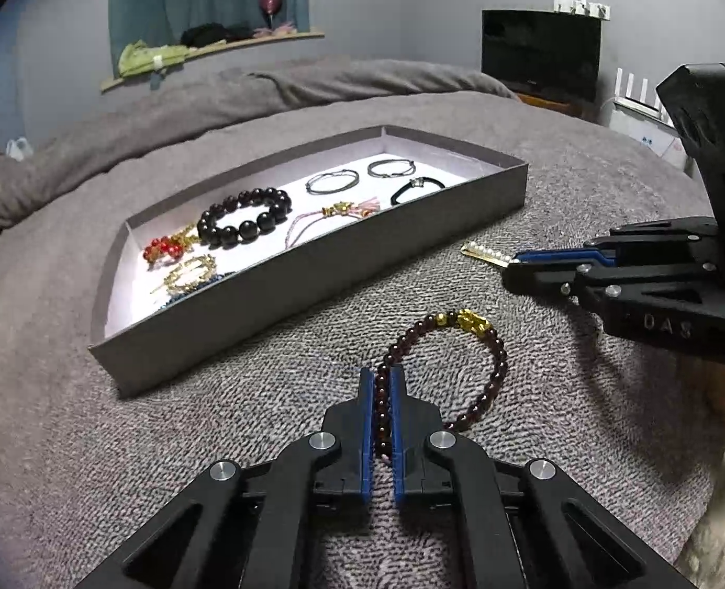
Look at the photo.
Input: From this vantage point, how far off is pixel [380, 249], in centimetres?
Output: 16.4 cm
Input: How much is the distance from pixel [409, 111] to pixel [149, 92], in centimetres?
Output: 199.7 cm
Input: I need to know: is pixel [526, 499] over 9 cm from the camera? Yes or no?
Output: no
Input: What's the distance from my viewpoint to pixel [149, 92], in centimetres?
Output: 146.1 cm
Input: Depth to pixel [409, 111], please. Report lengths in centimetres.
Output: 56.8 cm
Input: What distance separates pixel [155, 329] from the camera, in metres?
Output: 0.115 m
